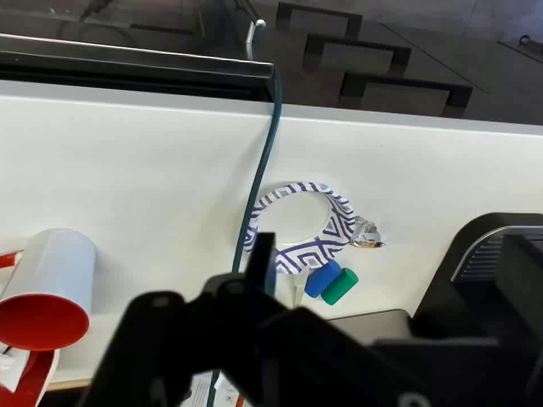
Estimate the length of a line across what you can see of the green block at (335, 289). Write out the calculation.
Real span ≈ 6.8 cm
Endpoints: (324, 301), (353, 272)
Span in the image = √((353 − 324)² + (301 − 272)²) = 41 px
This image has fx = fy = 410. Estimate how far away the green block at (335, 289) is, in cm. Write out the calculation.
Depth = focal length × real span / span in the image = 410 × 6.8 / 41 = 68.0 cm
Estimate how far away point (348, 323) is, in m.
0.732
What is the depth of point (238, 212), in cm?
54.4
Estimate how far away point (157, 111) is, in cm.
44.0
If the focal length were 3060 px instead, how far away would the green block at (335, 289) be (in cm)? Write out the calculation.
Depth = focal length × real span / span in the image = 3060 × 6.8 / 41 = 507.5 cm
